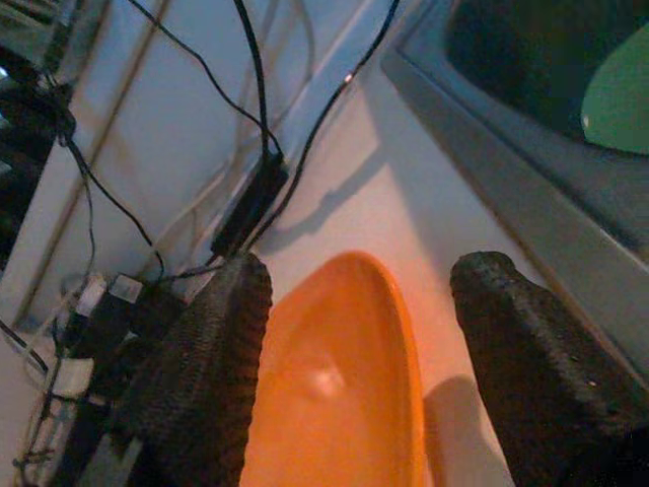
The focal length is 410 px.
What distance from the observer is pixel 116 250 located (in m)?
0.546

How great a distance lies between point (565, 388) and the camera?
60mm

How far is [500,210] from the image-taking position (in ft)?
0.497

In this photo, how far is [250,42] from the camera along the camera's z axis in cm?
34.8

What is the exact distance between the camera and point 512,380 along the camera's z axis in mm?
75

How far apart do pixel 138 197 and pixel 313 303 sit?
0.365 metres

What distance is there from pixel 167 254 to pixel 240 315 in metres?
0.513

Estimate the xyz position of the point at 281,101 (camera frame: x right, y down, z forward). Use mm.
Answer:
(-49, -162, 449)

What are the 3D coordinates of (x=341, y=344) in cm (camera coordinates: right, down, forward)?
(0.7, 4.6, 20.0)

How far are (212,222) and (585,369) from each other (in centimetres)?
50.1

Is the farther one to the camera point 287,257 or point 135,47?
point 135,47

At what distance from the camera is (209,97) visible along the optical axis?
0.426 metres

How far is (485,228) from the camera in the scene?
15.4cm

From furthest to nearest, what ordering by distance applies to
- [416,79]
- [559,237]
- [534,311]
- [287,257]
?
[287,257] → [416,79] → [559,237] → [534,311]

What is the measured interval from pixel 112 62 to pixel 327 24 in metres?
0.215

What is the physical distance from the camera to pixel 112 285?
51.8cm

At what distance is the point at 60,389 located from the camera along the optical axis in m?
0.486

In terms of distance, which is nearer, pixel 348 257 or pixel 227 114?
pixel 348 257

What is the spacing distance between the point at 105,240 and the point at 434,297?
500 mm

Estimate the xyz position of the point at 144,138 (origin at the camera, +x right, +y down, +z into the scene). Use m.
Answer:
(-0.199, -0.122, 0.448)

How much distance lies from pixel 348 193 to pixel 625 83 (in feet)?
0.751

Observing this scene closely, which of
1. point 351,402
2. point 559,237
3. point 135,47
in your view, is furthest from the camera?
point 135,47
